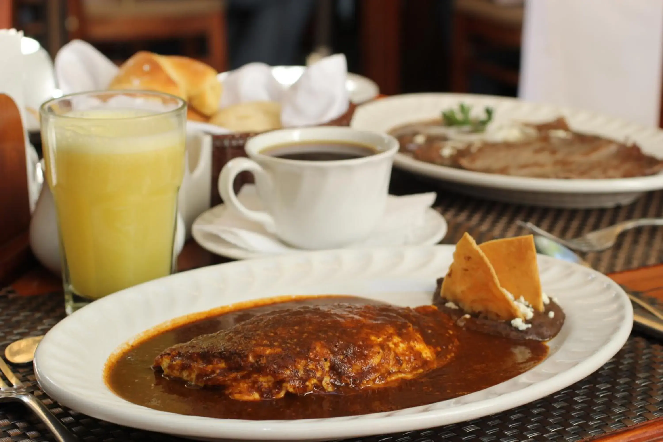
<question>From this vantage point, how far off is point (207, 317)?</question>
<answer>0.60 m</answer>
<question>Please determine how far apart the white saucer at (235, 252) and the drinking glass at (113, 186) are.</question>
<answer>0.09 m</answer>
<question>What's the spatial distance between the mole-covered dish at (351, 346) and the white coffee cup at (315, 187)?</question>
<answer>0.17 m</answer>
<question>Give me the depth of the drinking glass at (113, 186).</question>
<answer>0.63 m</answer>
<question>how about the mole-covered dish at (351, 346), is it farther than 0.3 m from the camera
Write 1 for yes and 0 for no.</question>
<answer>1</answer>
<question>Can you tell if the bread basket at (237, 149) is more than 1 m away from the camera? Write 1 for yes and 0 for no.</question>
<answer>0</answer>
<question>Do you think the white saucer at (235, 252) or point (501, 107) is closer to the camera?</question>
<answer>the white saucer at (235, 252)</answer>
